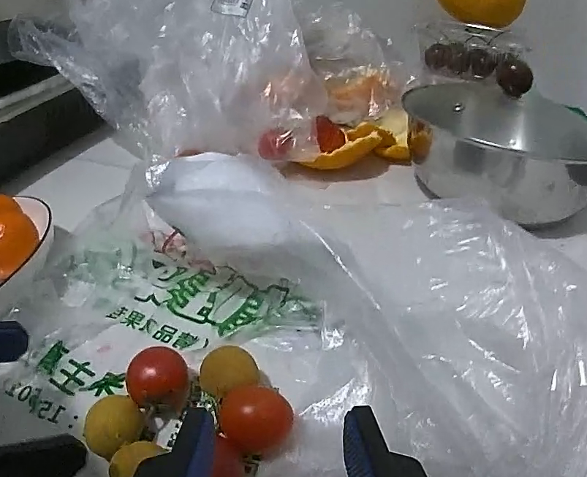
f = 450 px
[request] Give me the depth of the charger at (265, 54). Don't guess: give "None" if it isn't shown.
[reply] None
